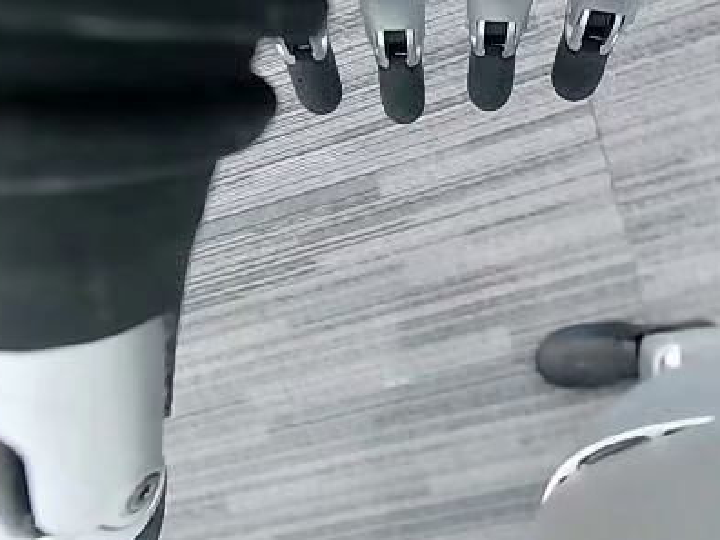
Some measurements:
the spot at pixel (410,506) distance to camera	639 mm
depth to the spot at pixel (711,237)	544 mm
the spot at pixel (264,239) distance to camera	664 mm
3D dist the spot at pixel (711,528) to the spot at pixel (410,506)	473 mm
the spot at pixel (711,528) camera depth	200 mm
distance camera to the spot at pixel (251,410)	680 mm
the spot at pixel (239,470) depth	688 mm
